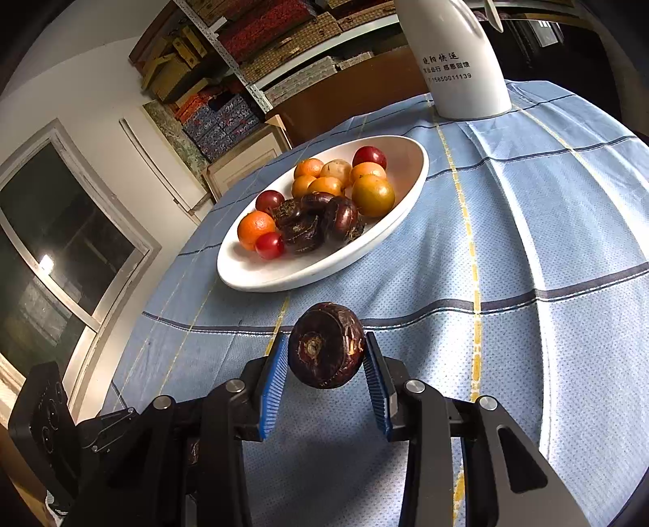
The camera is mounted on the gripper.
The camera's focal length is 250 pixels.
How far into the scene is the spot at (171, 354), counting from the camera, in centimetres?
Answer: 27.3 cm.
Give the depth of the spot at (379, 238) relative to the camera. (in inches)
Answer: 6.8 in.
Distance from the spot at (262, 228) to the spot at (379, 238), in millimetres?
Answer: 135 mm.
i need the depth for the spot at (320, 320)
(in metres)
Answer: 0.116 m.
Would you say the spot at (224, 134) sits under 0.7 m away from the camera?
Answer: Nope.
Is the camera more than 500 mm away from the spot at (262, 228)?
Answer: Nope.
